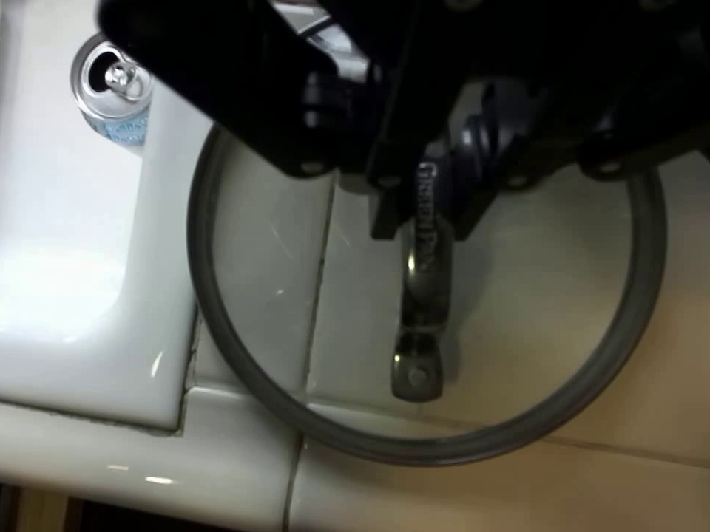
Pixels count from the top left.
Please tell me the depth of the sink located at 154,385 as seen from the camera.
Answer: Around 17.0 cm
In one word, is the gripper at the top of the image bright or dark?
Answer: Dark
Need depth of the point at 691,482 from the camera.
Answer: Around 16.9 cm
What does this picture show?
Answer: A black gripper is positioned over the handle of a round glass lid lying on a tiled counter.
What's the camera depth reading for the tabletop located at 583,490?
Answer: Around 16.7 cm
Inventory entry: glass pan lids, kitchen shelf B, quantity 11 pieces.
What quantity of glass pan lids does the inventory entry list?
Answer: The entry lists 11 pieces.
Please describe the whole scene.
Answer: A round glass lid with a grey rim and a metal handle lies on a pale tiled counter, with a dark gripper reaching in from the top. To the left is a glossy white sink edge, and an opened drink can stands near the upper left corner.
